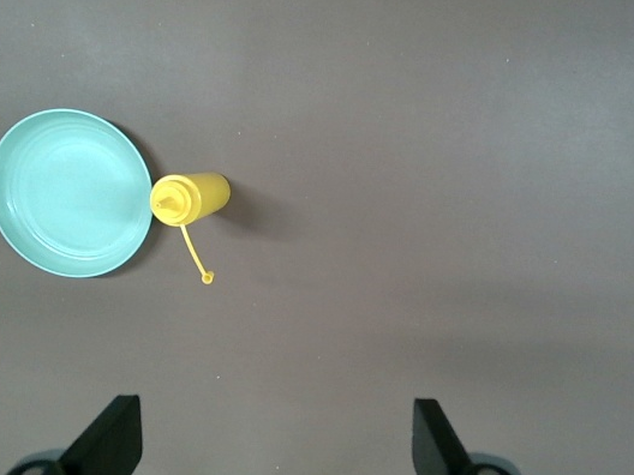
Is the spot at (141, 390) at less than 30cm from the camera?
No
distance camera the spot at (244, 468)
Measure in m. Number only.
0.628
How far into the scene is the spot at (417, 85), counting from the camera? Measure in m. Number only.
0.532
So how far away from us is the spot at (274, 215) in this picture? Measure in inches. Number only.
22.1
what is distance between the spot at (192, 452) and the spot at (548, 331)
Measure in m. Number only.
0.493
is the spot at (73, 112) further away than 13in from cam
Yes
